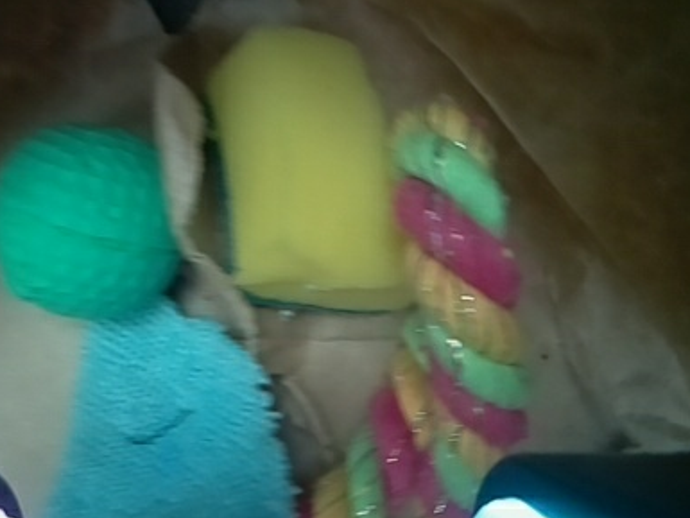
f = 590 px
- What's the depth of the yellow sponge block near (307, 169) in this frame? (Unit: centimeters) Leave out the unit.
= 11.6
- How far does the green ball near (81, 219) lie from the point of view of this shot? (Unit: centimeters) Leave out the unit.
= 10.5
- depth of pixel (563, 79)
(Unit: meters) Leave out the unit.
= 0.107
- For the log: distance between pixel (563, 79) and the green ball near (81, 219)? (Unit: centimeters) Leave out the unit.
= 8.8
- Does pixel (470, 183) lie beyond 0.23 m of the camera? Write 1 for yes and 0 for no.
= 0
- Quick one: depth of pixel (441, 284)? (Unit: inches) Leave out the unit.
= 4.1
